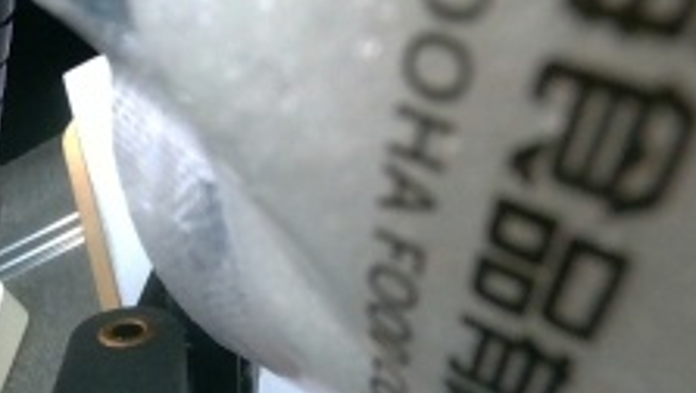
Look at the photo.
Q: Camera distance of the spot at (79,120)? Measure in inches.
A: Roughly 13.6 in.
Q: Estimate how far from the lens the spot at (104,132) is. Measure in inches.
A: Roughly 13.1 in.
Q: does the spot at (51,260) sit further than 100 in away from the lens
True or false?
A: False.
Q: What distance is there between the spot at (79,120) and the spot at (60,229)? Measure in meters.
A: Roughly 1.023 m.
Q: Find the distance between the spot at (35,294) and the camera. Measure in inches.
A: Roughly 46.6 in.
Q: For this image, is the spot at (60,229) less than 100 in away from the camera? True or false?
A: True.
